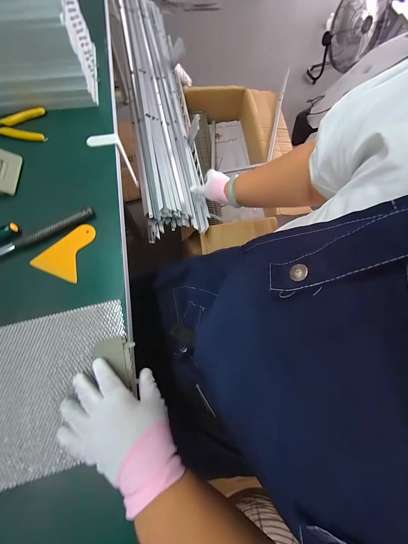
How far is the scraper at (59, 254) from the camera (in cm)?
34.6
